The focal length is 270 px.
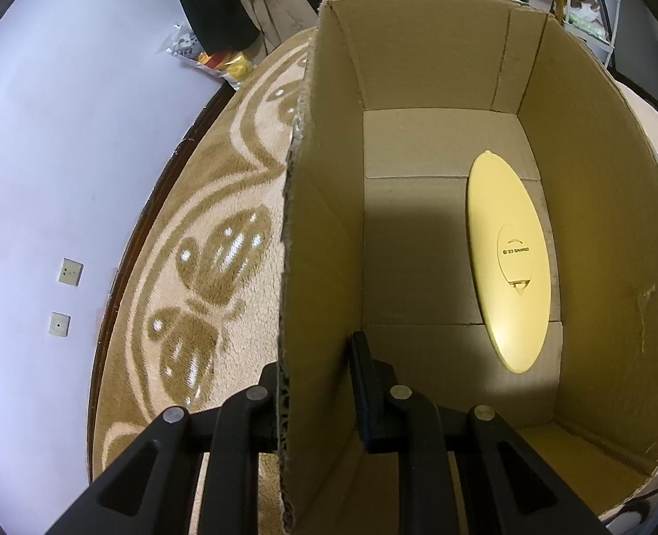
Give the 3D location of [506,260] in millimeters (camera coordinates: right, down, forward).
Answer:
(108, -4, 141)

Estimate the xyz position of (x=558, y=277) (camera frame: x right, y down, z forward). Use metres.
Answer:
(0.150, 0.006, 0.132)

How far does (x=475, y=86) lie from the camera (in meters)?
0.15

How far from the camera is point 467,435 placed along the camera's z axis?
6.1 cm

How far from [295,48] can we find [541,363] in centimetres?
47.3

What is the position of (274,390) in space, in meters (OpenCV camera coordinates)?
(-0.017, 0.039, 0.079)

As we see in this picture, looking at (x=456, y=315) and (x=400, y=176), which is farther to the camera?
(x=400, y=176)

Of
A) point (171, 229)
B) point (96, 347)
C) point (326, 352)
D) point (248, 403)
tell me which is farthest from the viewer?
point (96, 347)

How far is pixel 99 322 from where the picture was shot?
79.4 centimetres

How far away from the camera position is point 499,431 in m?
0.06

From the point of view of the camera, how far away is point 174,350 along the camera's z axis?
218 mm

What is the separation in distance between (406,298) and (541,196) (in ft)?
0.41

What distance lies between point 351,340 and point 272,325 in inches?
3.55

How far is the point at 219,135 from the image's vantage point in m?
0.29

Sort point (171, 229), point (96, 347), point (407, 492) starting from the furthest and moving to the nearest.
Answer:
point (96, 347)
point (171, 229)
point (407, 492)

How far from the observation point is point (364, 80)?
167mm

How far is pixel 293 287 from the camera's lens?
0.07 metres

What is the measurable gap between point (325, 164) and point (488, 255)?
112mm

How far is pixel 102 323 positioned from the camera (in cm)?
80.9

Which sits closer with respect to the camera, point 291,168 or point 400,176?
point 291,168

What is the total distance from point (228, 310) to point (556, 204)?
0.26 metres

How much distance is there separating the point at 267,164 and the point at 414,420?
240 millimetres

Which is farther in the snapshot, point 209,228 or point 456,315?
point 209,228
